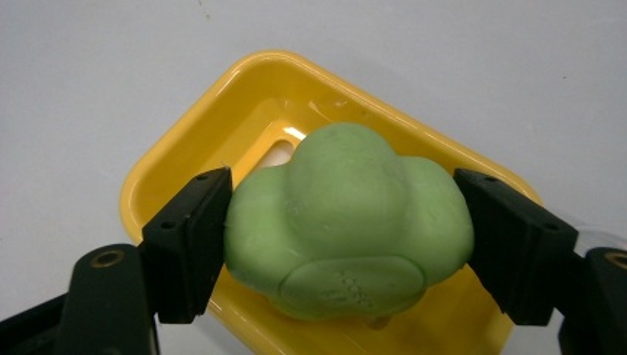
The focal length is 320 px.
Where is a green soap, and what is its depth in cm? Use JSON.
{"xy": [348, 222], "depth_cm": 6.3}
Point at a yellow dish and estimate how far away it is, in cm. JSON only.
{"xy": [184, 159], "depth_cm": 12.7}
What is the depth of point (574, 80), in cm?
16.0
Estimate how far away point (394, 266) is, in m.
0.069
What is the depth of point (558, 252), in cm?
6.5
